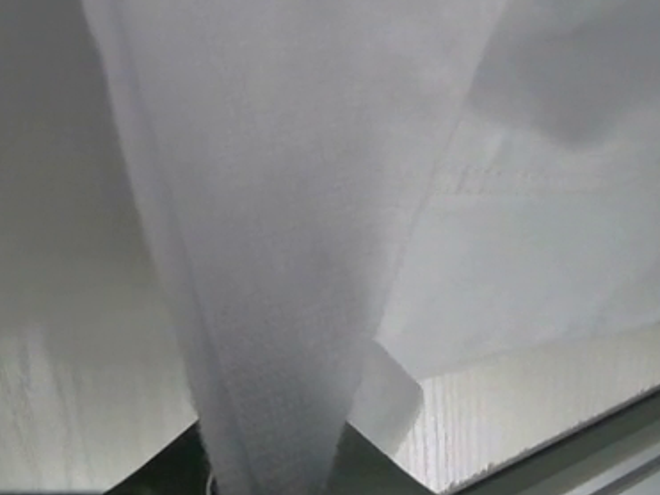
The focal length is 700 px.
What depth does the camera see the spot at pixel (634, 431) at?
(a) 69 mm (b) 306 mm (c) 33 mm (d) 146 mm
b

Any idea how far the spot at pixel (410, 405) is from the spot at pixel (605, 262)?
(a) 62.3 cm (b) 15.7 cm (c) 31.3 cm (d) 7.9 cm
d

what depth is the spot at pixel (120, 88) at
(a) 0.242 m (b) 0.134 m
b

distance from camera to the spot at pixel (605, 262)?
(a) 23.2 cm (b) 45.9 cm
a

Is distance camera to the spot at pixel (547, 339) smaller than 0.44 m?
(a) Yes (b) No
a

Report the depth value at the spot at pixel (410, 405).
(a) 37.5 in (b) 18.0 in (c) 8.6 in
c

